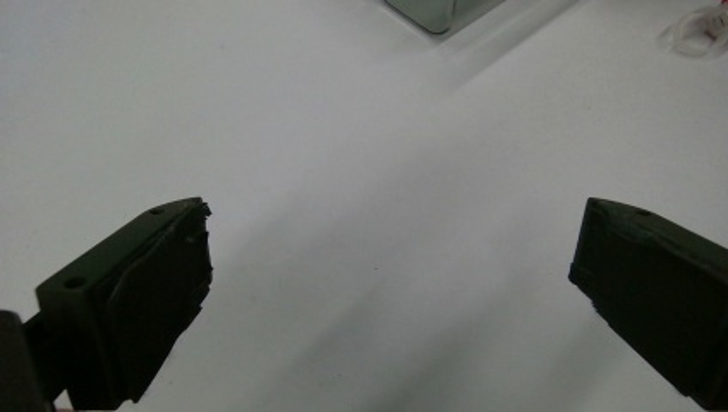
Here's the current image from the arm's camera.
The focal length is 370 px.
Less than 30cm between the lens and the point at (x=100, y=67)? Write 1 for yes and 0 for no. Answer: 1
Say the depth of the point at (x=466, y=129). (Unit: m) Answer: In this image, the depth of the point at (x=466, y=129) is roughly 0.165m.
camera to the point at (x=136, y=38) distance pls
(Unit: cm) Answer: The point at (x=136, y=38) sits 21.5cm from the camera.
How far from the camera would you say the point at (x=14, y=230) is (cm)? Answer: The distance between the lens and the point at (x=14, y=230) is 16.4cm.
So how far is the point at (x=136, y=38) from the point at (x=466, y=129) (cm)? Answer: Measured in 3D, the distance from the point at (x=136, y=38) to the point at (x=466, y=129) is 19.5cm.
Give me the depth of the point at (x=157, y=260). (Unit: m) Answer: Relative to the camera, the point at (x=157, y=260) sits at a depth of 0.069m.
